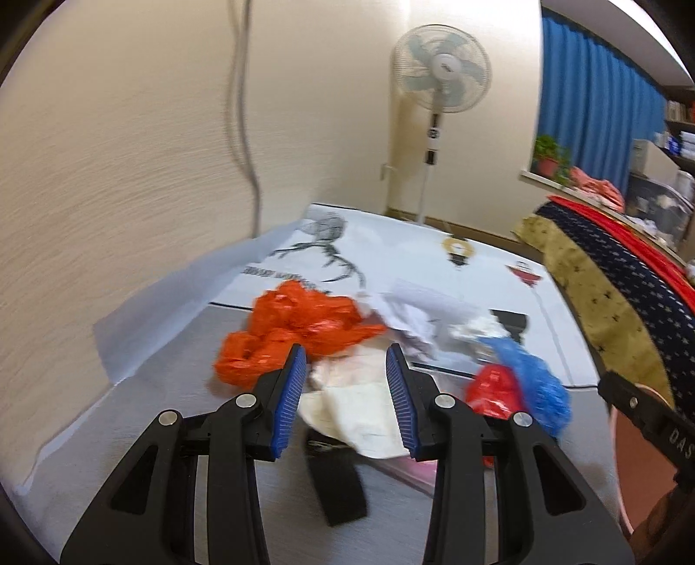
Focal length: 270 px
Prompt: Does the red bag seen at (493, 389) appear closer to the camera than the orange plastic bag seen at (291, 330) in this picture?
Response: yep

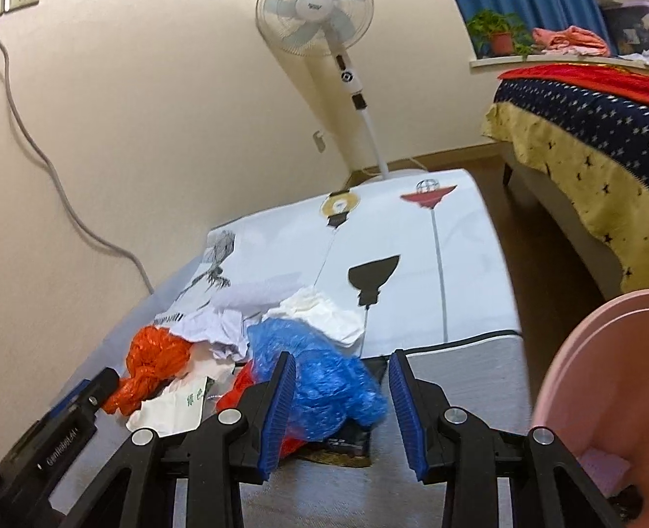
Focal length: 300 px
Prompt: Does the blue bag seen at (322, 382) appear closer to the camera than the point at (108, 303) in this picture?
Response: yep

